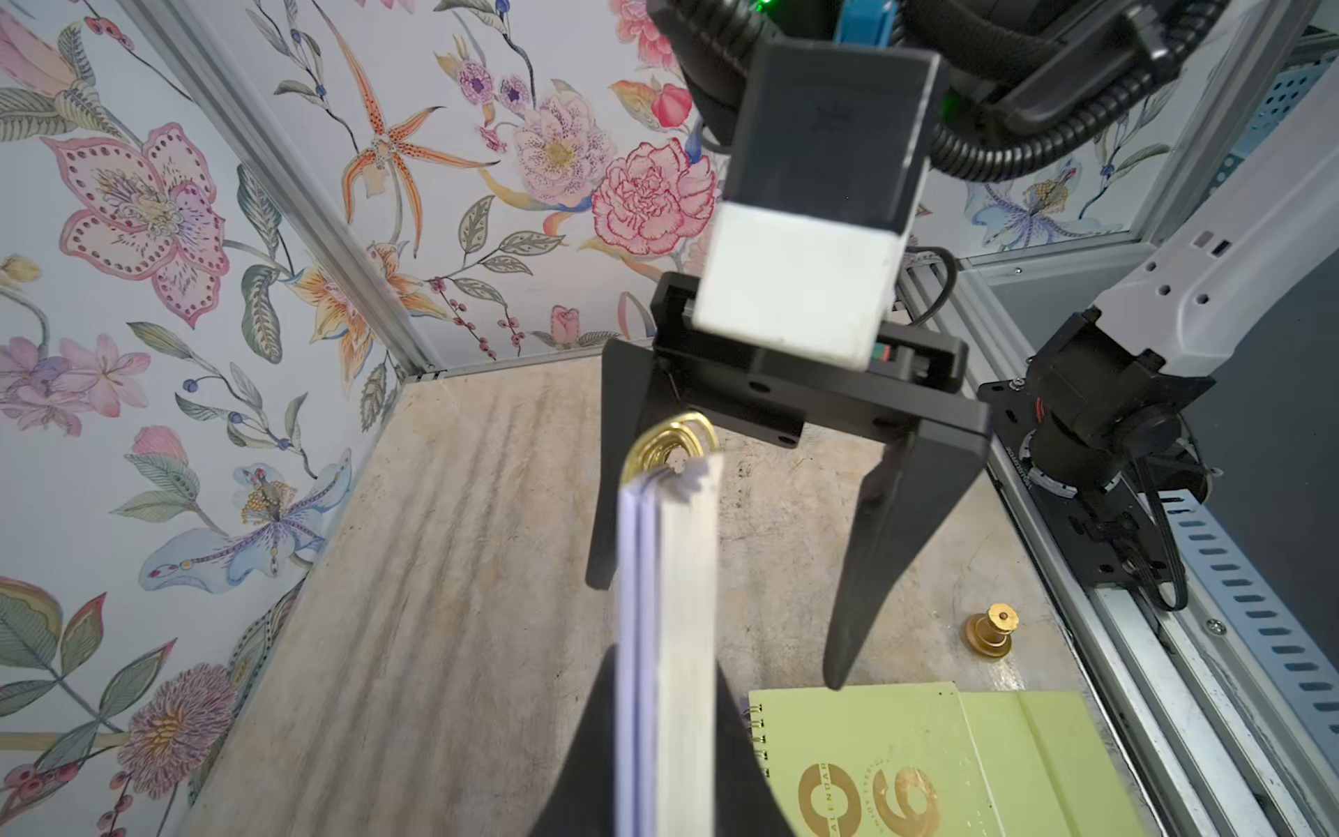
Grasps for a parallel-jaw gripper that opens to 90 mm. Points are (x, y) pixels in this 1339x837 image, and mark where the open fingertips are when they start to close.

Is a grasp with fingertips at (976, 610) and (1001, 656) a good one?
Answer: Yes

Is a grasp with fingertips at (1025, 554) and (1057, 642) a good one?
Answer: No

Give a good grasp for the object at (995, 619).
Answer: [[964, 610], [1017, 655]]

